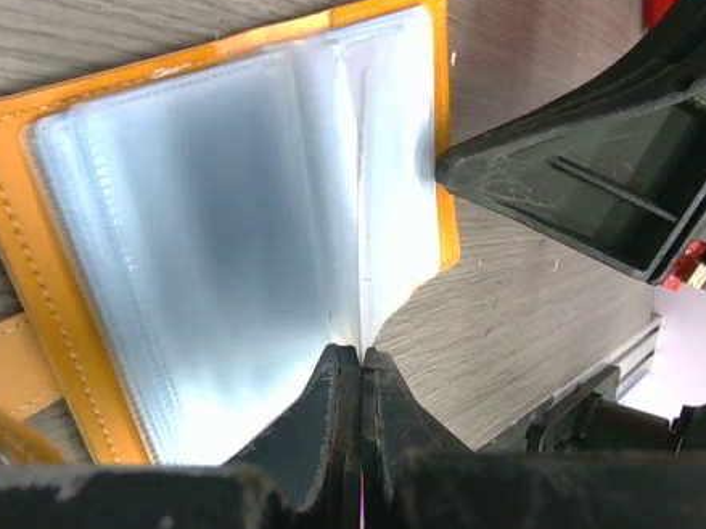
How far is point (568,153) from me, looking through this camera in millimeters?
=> 211
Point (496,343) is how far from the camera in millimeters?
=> 329
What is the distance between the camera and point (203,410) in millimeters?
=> 158
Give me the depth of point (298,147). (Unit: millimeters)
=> 171
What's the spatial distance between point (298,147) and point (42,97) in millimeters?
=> 68
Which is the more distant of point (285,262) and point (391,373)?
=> point (285,262)
